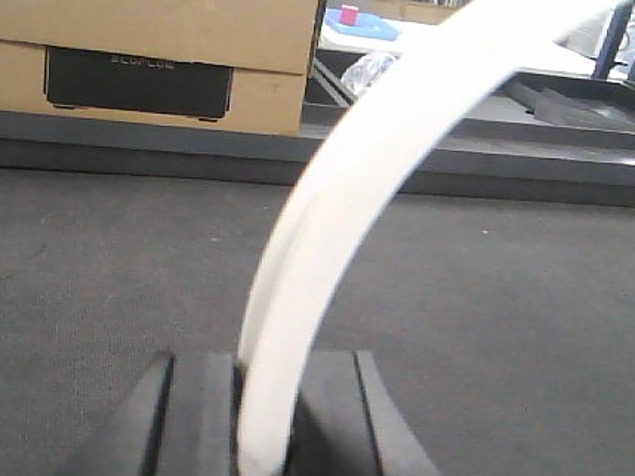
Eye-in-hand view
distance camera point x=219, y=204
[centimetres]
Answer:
97.0 centimetres
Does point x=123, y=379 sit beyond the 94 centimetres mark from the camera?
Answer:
no
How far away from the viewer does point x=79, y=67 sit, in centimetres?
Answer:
94.1 centimetres
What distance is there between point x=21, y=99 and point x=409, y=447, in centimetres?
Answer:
95.5 centimetres
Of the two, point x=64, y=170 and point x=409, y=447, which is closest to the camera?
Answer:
point x=409, y=447
